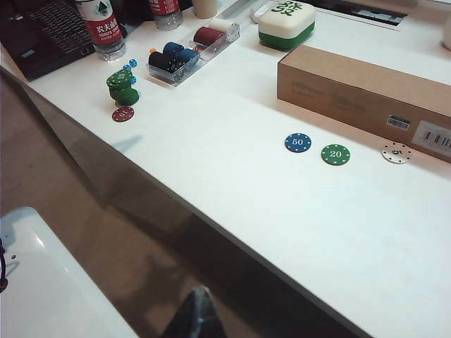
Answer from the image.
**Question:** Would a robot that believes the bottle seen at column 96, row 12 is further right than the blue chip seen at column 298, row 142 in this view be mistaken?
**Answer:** yes

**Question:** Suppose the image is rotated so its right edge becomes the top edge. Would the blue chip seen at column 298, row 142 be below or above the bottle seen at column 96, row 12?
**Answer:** above

